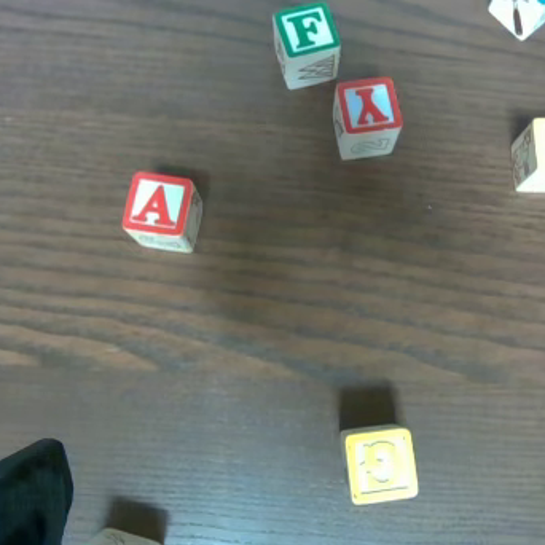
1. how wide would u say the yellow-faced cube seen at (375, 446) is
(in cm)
3.0 cm
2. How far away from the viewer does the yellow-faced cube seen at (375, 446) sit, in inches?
9.2 in
